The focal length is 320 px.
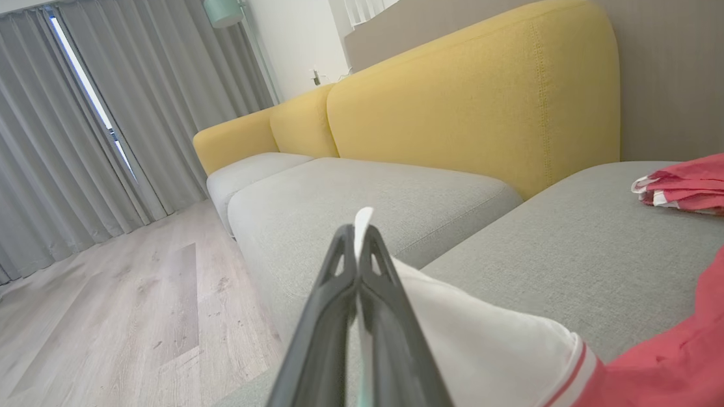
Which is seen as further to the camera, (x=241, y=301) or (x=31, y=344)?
(x=31, y=344)

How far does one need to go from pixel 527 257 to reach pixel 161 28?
359.9 cm

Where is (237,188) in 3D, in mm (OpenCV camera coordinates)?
(-598, -74, 1509)

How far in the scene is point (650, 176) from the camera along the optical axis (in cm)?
38.0

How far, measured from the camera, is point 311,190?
96.4cm

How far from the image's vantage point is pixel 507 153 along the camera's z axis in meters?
0.729

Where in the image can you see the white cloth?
(492, 352)

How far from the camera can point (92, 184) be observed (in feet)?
9.097

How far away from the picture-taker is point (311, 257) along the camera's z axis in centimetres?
59.2

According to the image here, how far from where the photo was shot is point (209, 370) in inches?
35.34

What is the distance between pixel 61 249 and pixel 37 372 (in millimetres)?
2191

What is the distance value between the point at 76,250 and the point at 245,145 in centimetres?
197.1

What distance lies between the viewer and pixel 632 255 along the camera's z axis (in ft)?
1.045

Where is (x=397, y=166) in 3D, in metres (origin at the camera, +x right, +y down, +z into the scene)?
(0.113, -0.118, 1.004)

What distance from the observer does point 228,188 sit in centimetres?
158.5

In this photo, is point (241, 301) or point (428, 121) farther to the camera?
point (241, 301)

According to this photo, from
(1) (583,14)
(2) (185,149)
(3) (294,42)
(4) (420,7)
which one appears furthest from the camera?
(2) (185,149)

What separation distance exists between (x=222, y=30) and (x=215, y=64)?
0.326 metres
